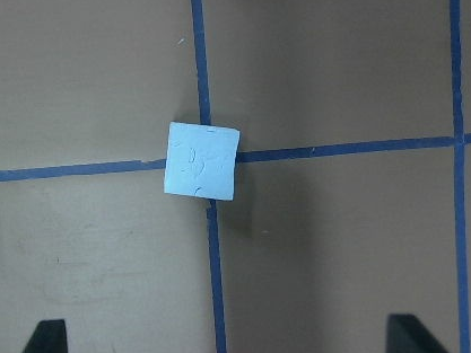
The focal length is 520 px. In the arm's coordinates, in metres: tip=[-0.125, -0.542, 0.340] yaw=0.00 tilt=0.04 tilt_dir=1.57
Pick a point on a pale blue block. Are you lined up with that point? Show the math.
Pale blue block: at (200, 150)
Going straight down, the gripper lands at: (197, 183)
Error right in the image ≈ 0.003 m
Error up in the image ≈ 0.030 m
Image right, in the arm's axes = (cos(yaw), sin(yaw)) = (cos(0.00), sin(0.00)) = (1.000, 0.000)
Image up, in the arm's axes = (-sin(yaw), cos(yaw)) = (0.000, 1.000)
Move = error right · image right + error up · image up = 0.003 · (1.000, 0.000) + 0.030 · (0.000, 1.000) = (0.003, 0.030) m
Target = tip + move = (-0.125, -0.542) + (0.003, 0.030) = (-0.122, -0.512) m
Length of the move = √(0.003² + 0.030²) = 0.030 m
Lined up (within 0.02 m)? 0.030 ≥ 0.02, so no
